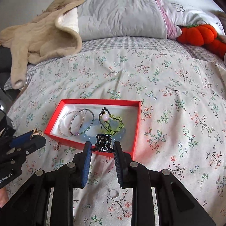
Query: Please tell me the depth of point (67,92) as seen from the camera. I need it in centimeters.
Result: 33.3cm.
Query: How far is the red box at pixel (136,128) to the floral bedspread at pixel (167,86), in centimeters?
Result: 20.2cm.
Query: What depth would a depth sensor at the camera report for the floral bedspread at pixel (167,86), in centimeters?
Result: 27.7cm.
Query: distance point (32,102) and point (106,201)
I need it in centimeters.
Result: 41.5cm.
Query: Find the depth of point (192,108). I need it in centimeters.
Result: 21.4cm.
